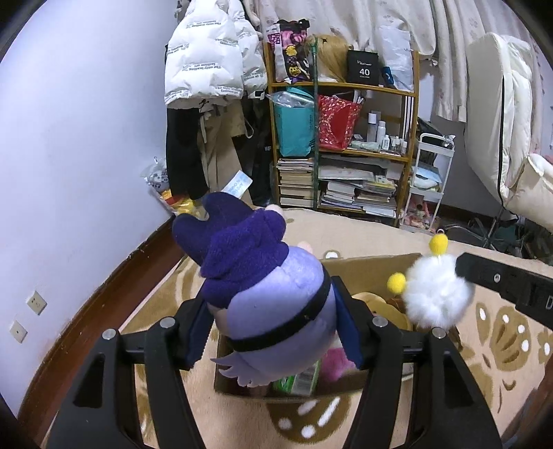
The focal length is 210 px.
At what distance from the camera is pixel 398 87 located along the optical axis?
681mm

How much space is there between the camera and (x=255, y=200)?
47.13 inches

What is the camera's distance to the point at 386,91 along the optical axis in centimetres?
71.2

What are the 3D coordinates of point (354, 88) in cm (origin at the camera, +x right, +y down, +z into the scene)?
(36.1, -60.9, 75.7)

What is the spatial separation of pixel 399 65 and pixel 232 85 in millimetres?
730

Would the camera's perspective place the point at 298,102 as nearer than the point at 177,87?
No

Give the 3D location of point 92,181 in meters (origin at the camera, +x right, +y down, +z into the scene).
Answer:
(-0.815, -0.200, 0.689)

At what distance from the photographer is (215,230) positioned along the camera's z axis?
3.54 inches

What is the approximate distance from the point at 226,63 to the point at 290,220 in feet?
1.96

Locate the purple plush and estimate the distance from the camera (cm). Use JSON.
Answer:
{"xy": [272, 311], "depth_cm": 8.1}

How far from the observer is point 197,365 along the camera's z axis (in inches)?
9.25

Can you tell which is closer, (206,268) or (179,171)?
(206,268)

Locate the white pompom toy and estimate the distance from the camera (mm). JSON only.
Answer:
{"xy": [435, 296], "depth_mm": 112}

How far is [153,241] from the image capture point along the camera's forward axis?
109.7 centimetres

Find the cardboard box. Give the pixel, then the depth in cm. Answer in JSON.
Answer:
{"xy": [366, 267], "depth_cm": 24.1}

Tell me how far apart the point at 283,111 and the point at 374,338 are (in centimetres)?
93.7

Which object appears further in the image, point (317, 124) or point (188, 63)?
point (317, 124)

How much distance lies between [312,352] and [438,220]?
1.44 m

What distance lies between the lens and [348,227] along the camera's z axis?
18.94 inches

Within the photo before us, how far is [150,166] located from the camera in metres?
0.94
